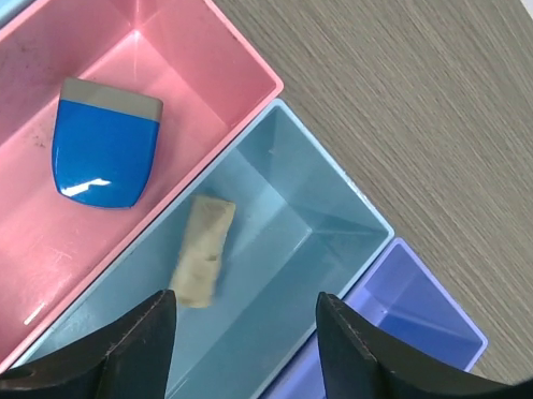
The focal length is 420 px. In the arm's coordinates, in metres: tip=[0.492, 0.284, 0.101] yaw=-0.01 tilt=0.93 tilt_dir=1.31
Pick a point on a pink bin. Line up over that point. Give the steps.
Pink bin: at (197, 70)
Spot straight below the gripper: (208, 289)
Gap right in the picture ≈ -0.009 m
Gap up in the picture ≈ 0.101 m
Picture right, in the arm's axes = (cos(yaw), sin(yaw)) = (cos(-0.01), sin(-0.01)) = (1.000, -0.010)
Picture up, in the arm's axes = (-sin(yaw), cos(yaw)) = (0.010, 1.000)
Move = gap right × picture right + gap up × picture up = -0.009 × (1.000, -0.010) + 0.101 × (0.010, 1.000) = (-0.008, 0.101) m
Target = tip + move = (0.492, 0.284) + (-0.008, 0.101) = (0.484, 0.385) m
Distance to move = √((-0.008)² + 0.101²) = 0.101 m
Lined up to begin with (within 0.02 m)? 0.101 ≥ 0.02, so no
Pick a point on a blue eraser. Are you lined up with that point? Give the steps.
Blue eraser: at (109, 144)
Spot straight below the gripper: (208, 289)
Gap right in the picture ≈ -0.047 m
Gap up in the picture ≈ 0.065 m
Picture right, in the arm's axes = (cos(yaw), sin(yaw)) = (cos(-0.01), sin(-0.01)) = (1.000, -0.010)
Picture up, in the arm's axes = (-sin(yaw), cos(yaw)) = (0.010, 1.000)
Move = gap right × picture right + gap up × picture up = -0.047 × (1.000, -0.010) + 0.065 × (0.010, 1.000) = (-0.046, 0.065) m
Target = tip + move = (0.492, 0.284) + (-0.046, 0.065) = (0.446, 0.349) m
Distance to move = √((-0.046)² + 0.065²) = 0.080 m
Lined up (within 0.02 m)? 0.080 ≥ 0.02, so no
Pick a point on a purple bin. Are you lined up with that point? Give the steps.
Purple bin: at (412, 327)
Spot straight below the gripper: (208, 289)
Gap right in the picture ≈ 0.112 m
Gap up in the picture ≈ -0.023 m
Picture right, in the arm's axes = (cos(yaw), sin(yaw)) = (cos(-0.01), sin(-0.01)) = (1.000, -0.010)
Picture up, in the arm's axes = (-sin(yaw), cos(yaw)) = (0.010, 1.000)
Move = gap right × picture right + gap up × picture up = 0.112 × (1.000, -0.010) + (-0.023) × (0.010, 1.000) = (0.112, -0.024) m
Target = tip + move = (0.492, 0.284) + (0.112, -0.024) = (0.604, 0.260) m
Distance to move = √(0.112² + (-0.024)²) = 0.115 m
Lined up (within 0.02 m)? 0.115 ≥ 0.02, so no
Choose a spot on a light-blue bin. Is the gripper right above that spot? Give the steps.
Light-blue bin: at (283, 210)
Spot straight below the gripper: (208, 289)
Gap right in the picture ≈ 0.044 m
Gap up in the picture ≈ 0.041 m
Picture right, in the arm's axes = (cos(yaw), sin(yaw)) = (cos(-0.01), sin(-0.01)) = (1.000, -0.010)
Picture up, in the arm's axes = (-sin(yaw), cos(yaw)) = (0.010, 1.000)
Move = gap right × picture right + gap up × picture up = 0.044 × (1.000, -0.010) + 0.041 × (0.010, 1.000) = (0.044, 0.041) m
Target = tip + move = (0.492, 0.284) + (0.044, 0.041) = (0.536, 0.325) m
Distance to move = √(0.044² + 0.041²) = 0.060 m
Lined up (within 0.02 m)? 0.060 ≥ 0.02, so no
